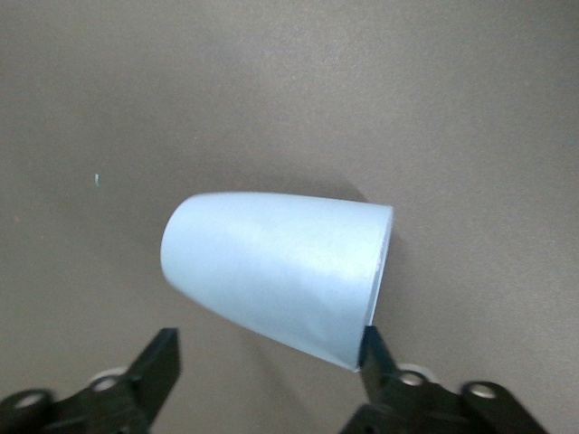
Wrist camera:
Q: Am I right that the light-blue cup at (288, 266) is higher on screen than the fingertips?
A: yes
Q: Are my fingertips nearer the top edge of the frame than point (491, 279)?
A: no
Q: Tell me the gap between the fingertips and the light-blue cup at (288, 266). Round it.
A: 2 inches
